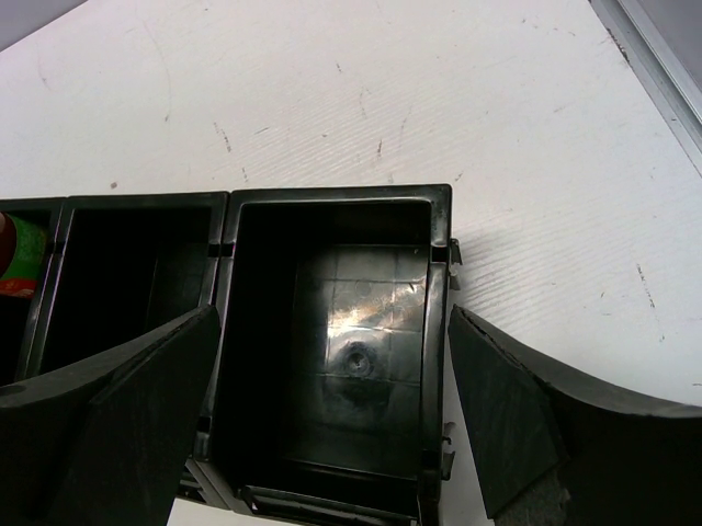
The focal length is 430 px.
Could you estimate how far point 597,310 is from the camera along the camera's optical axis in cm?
24.5

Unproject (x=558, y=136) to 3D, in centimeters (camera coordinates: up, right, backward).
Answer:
(8.5, 13.2, -27.2)

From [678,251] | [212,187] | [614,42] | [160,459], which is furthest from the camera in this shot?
[212,187]

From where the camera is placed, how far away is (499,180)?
0.908 feet

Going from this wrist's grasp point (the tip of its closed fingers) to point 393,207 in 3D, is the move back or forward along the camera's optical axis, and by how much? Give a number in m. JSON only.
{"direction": "forward", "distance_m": 0.065}

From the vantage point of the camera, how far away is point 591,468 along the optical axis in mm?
63

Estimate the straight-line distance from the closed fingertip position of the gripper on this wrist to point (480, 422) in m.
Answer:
0.06

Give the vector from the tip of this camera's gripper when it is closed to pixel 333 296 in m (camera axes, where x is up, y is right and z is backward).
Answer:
(-0.001, -0.005, -0.138)

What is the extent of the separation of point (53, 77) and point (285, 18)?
249mm

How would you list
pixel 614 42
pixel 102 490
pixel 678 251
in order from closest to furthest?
pixel 102 490 < pixel 678 251 < pixel 614 42

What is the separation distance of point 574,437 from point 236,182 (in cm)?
30.8

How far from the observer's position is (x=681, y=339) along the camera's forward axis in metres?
0.23

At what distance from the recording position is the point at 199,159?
348 millimetres

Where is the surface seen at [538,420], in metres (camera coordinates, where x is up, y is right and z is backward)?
(-0.028, 0.035, -0.080)

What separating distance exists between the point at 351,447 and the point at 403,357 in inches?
2.51

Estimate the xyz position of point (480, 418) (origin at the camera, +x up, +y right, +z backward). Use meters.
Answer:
(-0.039, 0.034, -0.114)

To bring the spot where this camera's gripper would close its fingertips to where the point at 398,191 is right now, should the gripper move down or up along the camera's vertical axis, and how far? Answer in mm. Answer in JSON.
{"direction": "up", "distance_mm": 54}

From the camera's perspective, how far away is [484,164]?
282 mm

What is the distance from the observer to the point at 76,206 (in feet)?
0.88

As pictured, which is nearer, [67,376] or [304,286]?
[67,376]

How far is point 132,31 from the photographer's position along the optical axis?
0.40 m

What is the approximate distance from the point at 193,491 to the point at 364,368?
125 millimetres

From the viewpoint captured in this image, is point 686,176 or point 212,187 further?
point 212,187

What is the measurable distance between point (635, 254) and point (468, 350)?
17.9 centimetres

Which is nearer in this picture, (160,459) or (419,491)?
(160,459)

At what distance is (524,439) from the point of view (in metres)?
0.09

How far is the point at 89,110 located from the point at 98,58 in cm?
5.5
